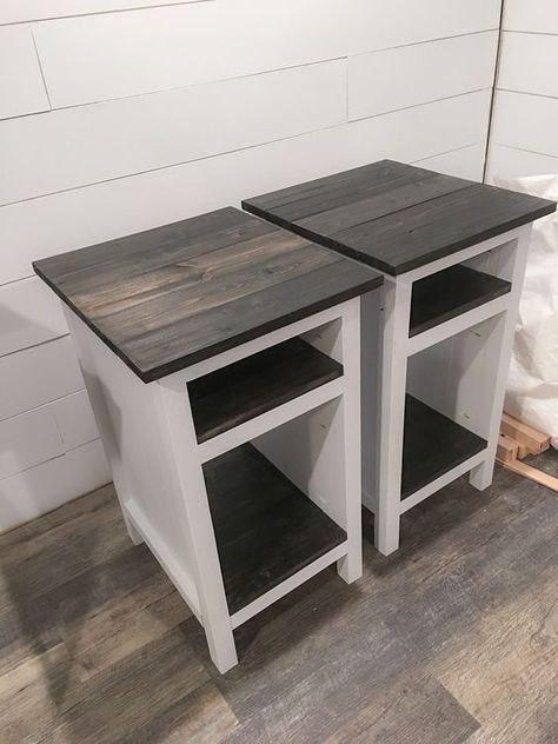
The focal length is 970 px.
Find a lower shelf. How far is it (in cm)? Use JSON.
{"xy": [261, 525], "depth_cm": 179.2}
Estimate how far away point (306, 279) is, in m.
1.512
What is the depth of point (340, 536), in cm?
174.8
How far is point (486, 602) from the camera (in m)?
1.789
